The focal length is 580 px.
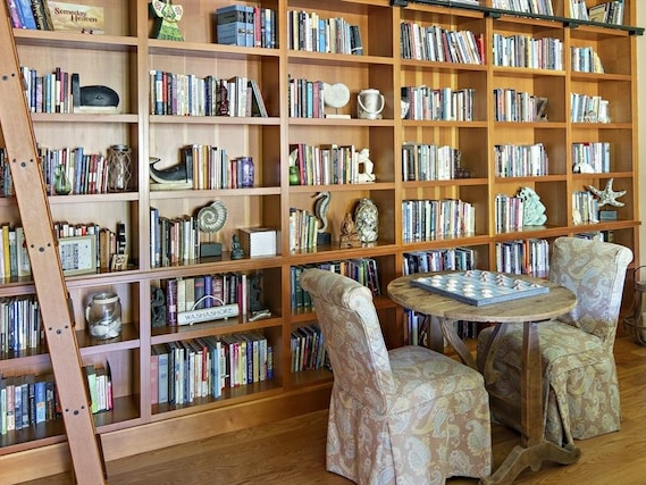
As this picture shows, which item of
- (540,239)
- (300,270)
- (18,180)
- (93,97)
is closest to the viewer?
(18,180)

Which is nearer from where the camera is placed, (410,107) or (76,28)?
(76,28)

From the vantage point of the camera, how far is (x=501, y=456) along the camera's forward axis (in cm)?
248

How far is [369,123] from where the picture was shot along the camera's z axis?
10.0ft

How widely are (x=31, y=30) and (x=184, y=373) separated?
5.32 feet

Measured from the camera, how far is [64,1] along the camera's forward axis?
8.49 ft

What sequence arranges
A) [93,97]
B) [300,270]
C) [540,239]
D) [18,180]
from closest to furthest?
1. [18,180]
2. [93,97]
3. [300,270]
4. [540,239]

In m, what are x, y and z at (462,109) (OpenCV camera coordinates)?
(0.85, -0.81, 3.51)

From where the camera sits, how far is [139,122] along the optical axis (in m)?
2.53

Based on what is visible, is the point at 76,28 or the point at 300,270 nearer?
the point at 76,28

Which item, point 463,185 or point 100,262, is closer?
point 100,262

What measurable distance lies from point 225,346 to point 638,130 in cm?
325

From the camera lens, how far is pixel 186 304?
2.82 m

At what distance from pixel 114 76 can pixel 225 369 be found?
4.94 feet

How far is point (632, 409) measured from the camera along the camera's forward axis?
2.88 meters

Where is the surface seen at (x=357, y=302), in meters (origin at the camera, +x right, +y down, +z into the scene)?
(0.12, 0.21, 1.99)

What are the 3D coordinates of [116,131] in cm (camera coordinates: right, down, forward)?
(-98, -53, 276)

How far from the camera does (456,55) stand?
3.38m

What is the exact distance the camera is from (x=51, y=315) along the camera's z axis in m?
2.06

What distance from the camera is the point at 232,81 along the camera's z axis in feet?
9.32

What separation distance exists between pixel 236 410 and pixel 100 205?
1.18m

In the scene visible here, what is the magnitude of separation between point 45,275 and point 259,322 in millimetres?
1062

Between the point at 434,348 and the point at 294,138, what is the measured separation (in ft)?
4.44
